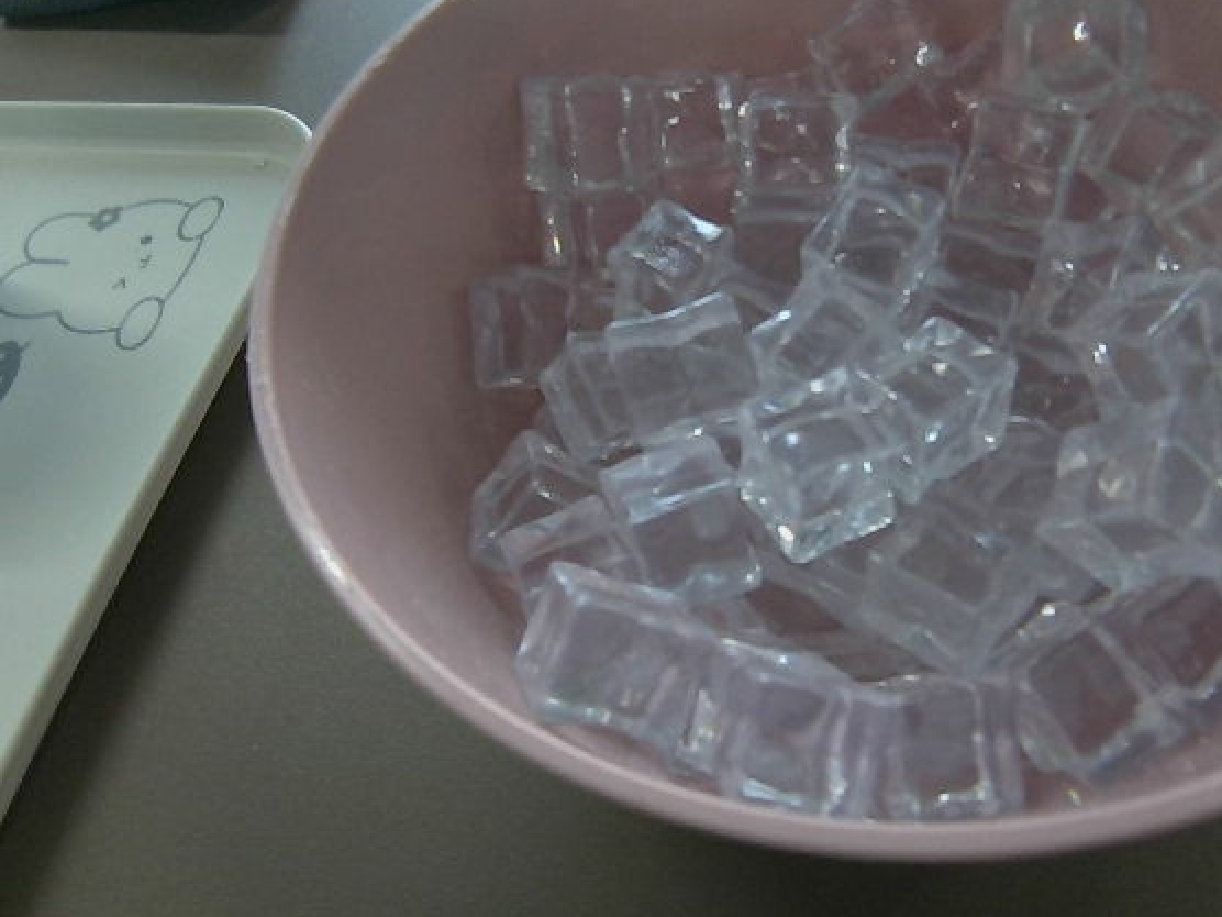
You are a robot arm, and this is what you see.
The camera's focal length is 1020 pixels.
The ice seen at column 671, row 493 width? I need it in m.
0.021 m
